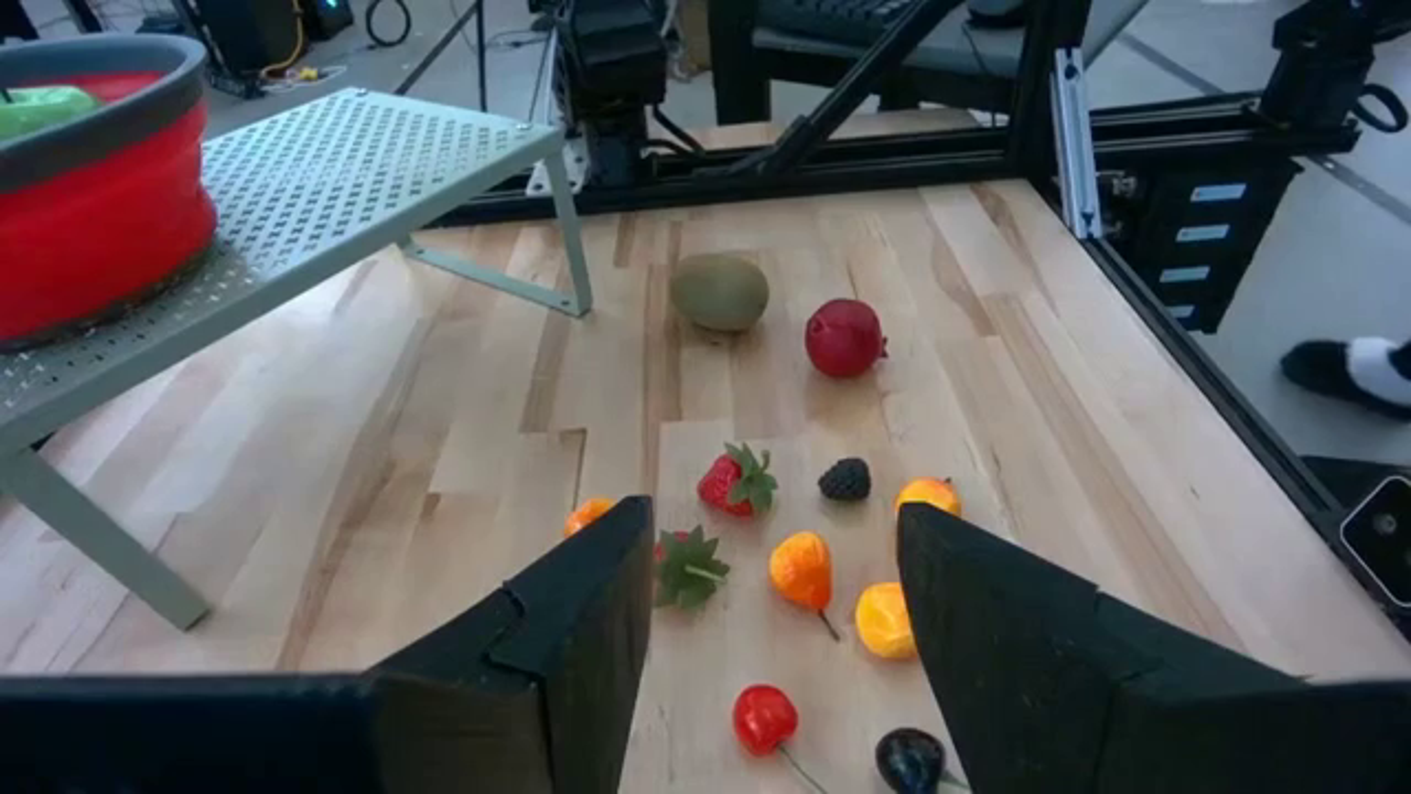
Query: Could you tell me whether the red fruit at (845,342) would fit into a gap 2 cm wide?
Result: no
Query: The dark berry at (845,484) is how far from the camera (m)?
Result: 0.364
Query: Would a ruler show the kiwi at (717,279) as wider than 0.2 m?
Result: no
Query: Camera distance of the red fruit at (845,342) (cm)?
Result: 42.4
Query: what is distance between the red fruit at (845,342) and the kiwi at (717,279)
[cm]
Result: 9.9
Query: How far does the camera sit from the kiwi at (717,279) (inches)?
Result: 18.4
